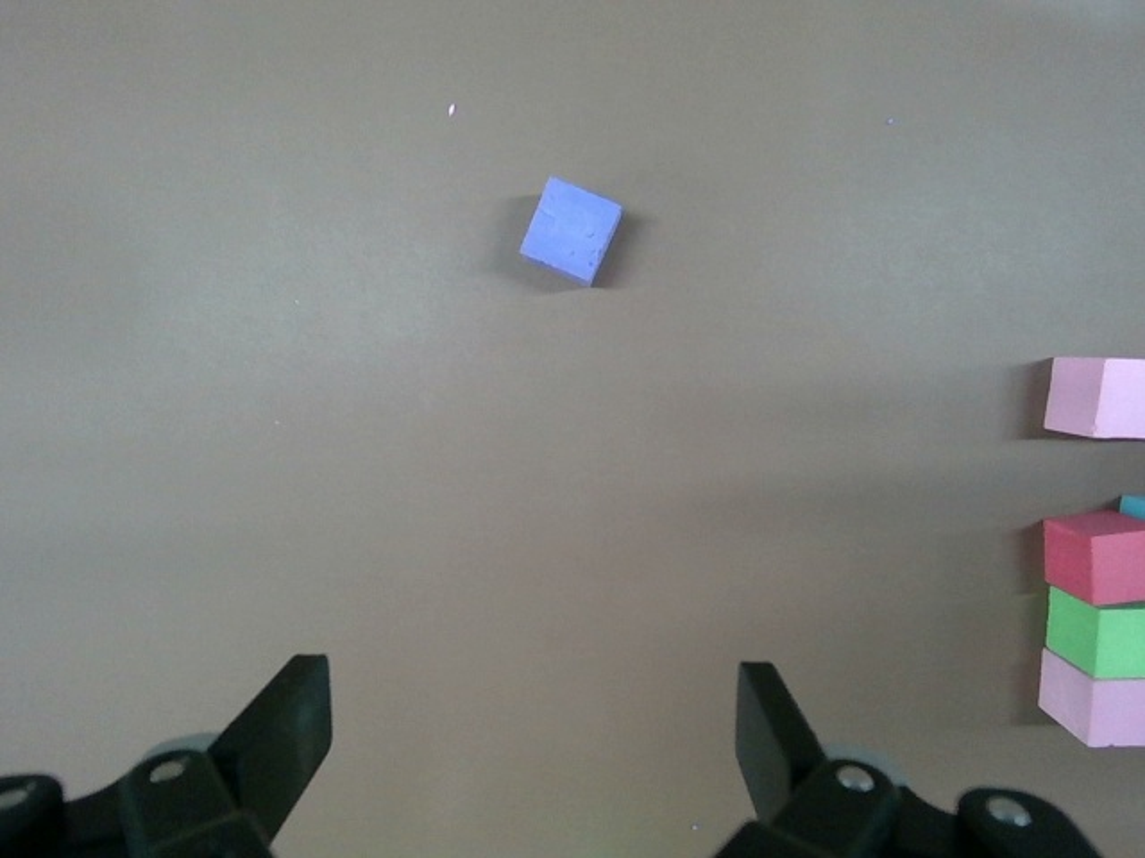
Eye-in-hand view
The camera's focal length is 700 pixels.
**Before I do anything, I need to know how wide the blue block at pixel column 569, row 233 is.
[A] 3.4 centimeters
[B] 6.0 centimeters
[C] 2.0 centimeters**
[B] 6.0 centimeters

**What's the as-the-crow-flies distance from the blue block at pixel column 569, row 233 to the pink block at pixel column 1099, row 710?
[A] 13.1 centimeters
[B] 6.1 centimeters
[C] 59.3 centimeters
[D] 27.8 centimeters**
[C] 59.3 centimeters

